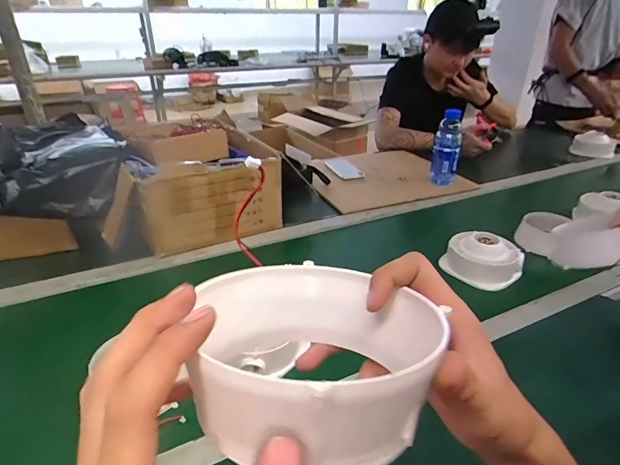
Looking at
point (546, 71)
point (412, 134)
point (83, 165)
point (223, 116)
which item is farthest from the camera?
point (546, 71)

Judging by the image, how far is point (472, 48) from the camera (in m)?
1.352

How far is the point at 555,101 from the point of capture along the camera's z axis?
5.529ft

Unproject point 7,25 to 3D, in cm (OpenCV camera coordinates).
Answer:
(-136.1, -93.5, 181.4)

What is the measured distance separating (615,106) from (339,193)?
1041 millimetres

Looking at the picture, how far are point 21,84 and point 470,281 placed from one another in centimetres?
220.0

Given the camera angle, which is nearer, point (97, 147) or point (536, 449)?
point (536, 449)

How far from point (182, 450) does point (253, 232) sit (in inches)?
20.16

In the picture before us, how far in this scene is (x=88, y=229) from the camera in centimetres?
83.7

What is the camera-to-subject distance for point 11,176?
2.216 feet

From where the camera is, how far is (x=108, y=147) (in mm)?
813

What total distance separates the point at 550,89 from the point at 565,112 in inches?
4.43

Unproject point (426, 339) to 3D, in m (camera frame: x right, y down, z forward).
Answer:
(0.063, 0.058, 0.218)

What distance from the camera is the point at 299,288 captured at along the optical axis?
0.836 feet

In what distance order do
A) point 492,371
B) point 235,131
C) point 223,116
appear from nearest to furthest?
point 492,371, point 235,131, point 223,116

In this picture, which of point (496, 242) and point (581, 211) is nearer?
point (496, 242)

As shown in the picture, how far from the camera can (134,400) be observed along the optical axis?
13.6 centimetres

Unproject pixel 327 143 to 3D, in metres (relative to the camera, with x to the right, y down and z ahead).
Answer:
(0.114, -0.575, 2.612)

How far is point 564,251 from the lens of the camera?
0.595 meters

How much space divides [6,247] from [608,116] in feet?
6.239

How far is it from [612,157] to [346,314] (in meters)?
1.465

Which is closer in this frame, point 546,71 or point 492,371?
point 492,371

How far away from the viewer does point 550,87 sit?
163.7 cm
